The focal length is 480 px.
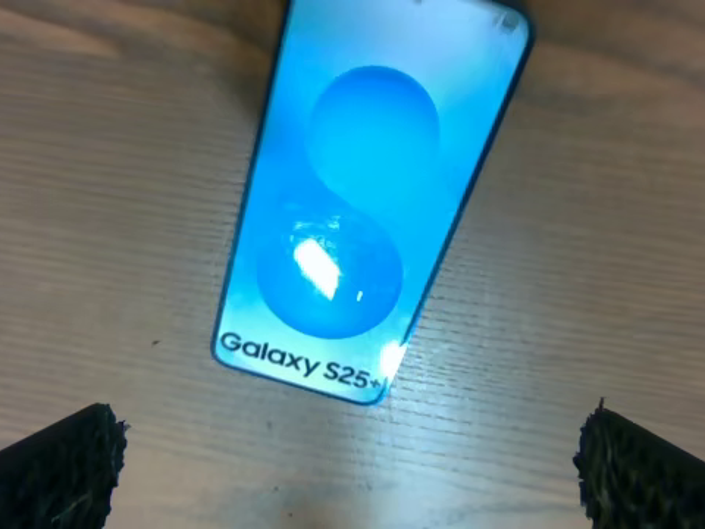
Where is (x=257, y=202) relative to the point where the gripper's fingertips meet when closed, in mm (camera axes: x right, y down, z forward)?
(-33, -56, 77)

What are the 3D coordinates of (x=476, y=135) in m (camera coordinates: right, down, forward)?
(0.041, -0.043, 0.158)

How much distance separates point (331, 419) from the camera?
0.221 m

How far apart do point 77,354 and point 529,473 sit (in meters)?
0.219

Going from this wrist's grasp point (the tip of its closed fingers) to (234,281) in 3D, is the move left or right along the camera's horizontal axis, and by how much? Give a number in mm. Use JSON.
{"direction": "left", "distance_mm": 45}

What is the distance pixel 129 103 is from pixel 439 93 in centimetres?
10.8

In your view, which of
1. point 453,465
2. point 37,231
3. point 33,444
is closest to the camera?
point 33,444

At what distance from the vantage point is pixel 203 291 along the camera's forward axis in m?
0.198

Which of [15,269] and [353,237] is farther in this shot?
[15,269]

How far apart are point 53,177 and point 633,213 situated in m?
0.219

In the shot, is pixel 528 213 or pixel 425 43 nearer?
pixel 425 43

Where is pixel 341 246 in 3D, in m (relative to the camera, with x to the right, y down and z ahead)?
(-0.004, -0.007, 0.176)

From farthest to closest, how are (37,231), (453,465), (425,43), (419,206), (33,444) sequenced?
1. (453,465)
2. (37,231)
3. (419,206)
4. (425,43)
5. (33,444)

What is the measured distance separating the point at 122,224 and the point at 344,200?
9.0 centimetres

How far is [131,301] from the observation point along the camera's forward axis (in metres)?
0.202

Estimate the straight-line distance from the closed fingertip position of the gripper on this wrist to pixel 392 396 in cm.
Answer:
12.3

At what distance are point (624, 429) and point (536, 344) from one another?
0.399 ft

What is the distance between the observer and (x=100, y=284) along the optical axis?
19.9 cm

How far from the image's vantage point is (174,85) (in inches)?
6.53

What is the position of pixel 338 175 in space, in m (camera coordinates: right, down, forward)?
(-0.005, -0.031, 0.166)

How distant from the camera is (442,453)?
0.742 feet

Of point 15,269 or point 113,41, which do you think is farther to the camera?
point 15,269

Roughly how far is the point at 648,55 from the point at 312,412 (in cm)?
19.1

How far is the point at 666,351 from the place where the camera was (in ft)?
0.649

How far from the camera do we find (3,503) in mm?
65

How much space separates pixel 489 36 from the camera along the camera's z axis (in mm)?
146

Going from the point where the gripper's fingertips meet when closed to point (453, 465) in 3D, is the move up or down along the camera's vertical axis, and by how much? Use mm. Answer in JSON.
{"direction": "down", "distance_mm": 63}
